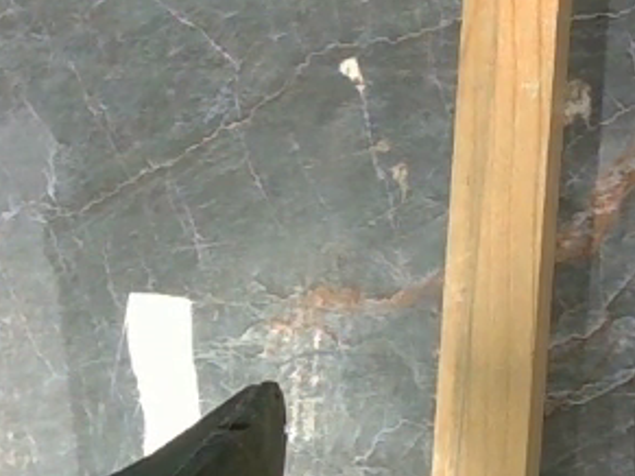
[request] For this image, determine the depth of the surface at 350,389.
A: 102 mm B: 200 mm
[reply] B
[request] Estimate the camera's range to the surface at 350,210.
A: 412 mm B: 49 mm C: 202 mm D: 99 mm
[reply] C
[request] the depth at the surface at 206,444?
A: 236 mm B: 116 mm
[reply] B
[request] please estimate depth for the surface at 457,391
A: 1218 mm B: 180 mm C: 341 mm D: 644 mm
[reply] B
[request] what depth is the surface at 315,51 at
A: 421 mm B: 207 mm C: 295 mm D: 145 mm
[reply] B
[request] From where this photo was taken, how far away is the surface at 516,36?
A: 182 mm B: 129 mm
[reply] A
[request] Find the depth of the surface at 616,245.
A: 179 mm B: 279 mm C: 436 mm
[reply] A
